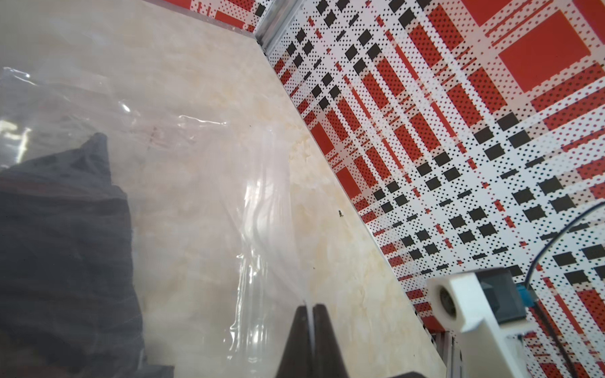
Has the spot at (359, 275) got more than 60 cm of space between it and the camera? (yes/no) no
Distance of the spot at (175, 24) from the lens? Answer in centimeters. The depth is 32.5 cm.
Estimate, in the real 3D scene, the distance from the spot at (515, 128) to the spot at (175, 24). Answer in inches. Looks like 20.6 in.
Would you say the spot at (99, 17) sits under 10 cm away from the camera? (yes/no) no
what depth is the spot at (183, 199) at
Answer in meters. The camera is 0.223 m from the spot at (183, 199).
